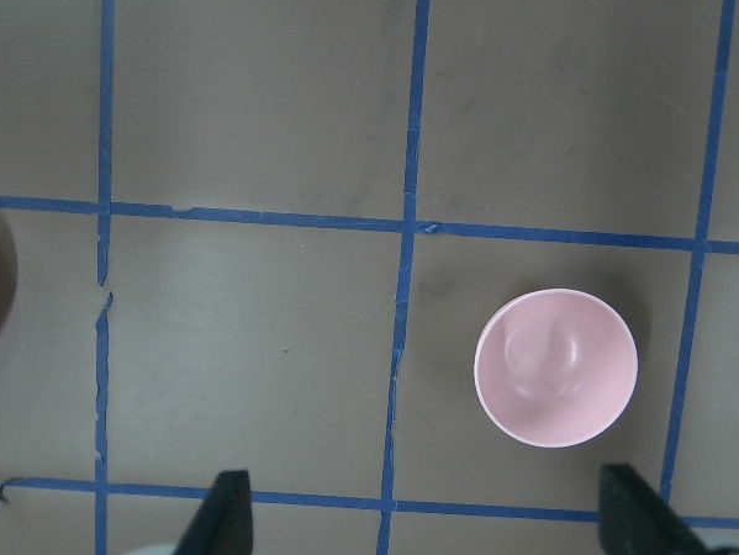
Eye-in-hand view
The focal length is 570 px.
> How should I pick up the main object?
Gently, by its rim
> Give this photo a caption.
A pink bowl sits inside a blue tape grid on a grey surface.
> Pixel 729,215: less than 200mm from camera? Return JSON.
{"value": false}
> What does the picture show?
A grey surface marked with blue tape lines, with a pink bowl on the right and dark gripper fingers at the bottom edge.
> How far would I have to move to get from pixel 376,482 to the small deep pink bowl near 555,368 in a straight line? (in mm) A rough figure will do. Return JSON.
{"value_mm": 179}
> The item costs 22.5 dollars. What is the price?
22.5 dollars
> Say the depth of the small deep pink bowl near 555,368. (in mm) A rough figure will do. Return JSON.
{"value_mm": 469}
